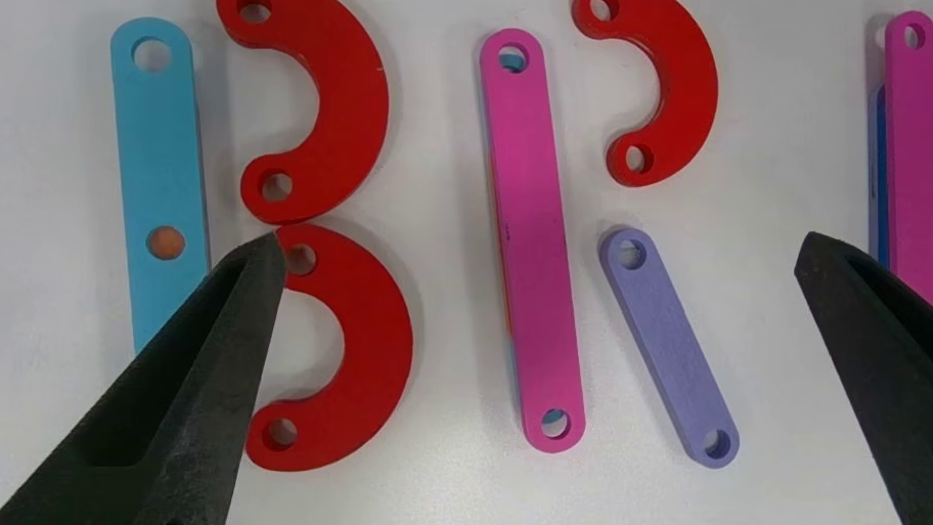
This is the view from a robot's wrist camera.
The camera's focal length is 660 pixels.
**Which side of the frame should the arm head for if it wants to avoid the blue strip located at x=153, y=94: left or right?**
right

**In image pixels, stepping by dx = x of the pink strip located at x=526, y=178 minus x of the blue strip located at x=153, y=94 moves you which way, left or right?**
right

